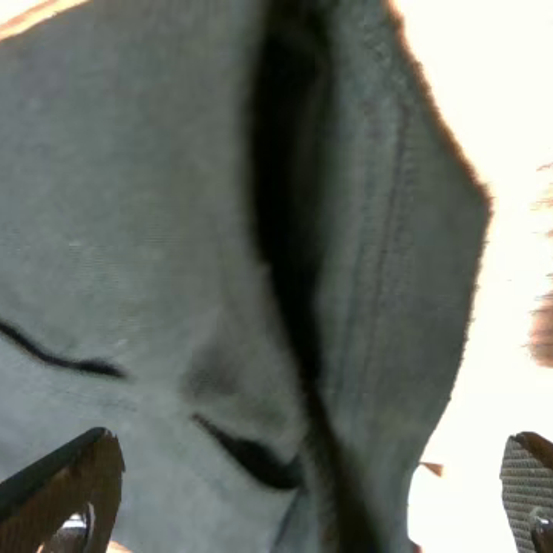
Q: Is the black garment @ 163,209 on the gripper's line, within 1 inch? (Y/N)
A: N
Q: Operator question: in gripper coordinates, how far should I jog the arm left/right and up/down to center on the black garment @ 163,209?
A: left 34 mm and up 37 mm
